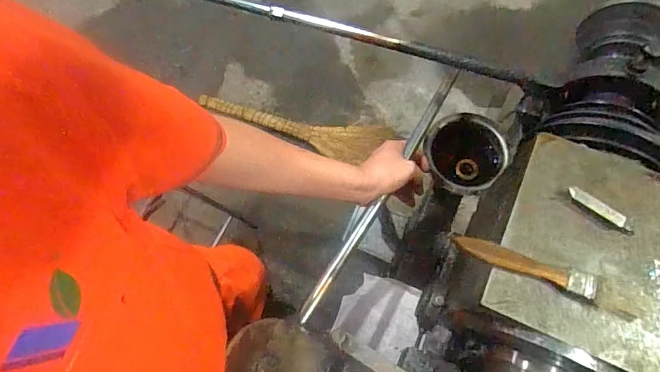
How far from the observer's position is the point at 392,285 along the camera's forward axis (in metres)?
0.643

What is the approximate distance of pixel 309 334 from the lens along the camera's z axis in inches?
18.05

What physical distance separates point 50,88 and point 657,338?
0.431 meters

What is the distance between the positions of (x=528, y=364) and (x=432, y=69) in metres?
1.358

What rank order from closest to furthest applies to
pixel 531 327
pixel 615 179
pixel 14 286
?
1. pixel 14 286
2. pixel 531 327
3. pixel 615 179

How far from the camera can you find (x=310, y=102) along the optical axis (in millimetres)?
1669

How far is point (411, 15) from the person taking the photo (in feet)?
6.045

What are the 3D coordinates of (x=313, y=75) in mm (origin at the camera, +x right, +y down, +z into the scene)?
(-63, -430, 1637)

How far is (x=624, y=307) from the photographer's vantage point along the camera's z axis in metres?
0.327

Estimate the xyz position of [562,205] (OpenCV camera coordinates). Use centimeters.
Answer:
(20.1, 1.7, 36.4)

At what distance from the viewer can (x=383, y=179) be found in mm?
508

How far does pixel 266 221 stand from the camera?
1.373m

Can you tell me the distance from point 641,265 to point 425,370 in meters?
0.239

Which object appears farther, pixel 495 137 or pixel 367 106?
pixel 367 106

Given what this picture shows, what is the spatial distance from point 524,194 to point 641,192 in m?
0.100

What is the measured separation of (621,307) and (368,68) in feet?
4.873

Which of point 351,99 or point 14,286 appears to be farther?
point 351,99

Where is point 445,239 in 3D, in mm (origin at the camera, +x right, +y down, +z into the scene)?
(182, 84, 663)

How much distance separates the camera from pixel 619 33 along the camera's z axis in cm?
48.5

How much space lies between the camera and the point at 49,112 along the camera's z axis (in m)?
0.194

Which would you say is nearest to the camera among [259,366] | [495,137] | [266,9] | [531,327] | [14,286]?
[14,286]

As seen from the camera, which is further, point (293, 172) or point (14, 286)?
point (293, 172)

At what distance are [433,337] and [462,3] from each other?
1.925m
